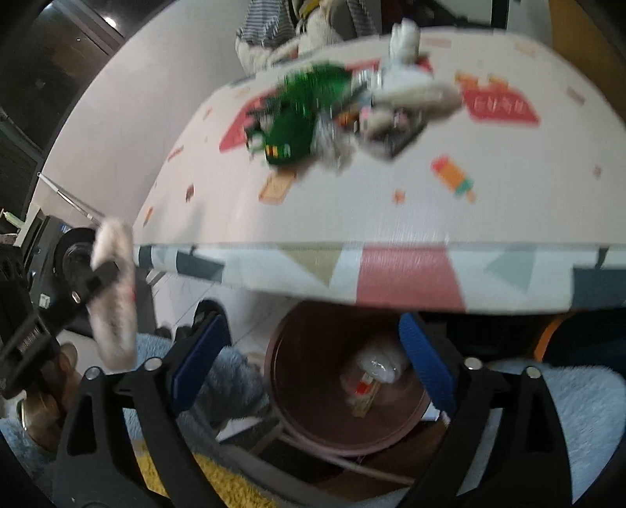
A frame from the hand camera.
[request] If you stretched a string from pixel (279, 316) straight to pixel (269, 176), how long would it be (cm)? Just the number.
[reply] 59.5
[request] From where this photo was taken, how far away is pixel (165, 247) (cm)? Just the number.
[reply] 34.6
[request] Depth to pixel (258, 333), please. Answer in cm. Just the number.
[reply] 79.4
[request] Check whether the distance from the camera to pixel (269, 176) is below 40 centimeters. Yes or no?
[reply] Yes
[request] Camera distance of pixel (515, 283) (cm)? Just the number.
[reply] 12.8
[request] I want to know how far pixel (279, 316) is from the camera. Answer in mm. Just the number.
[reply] 787
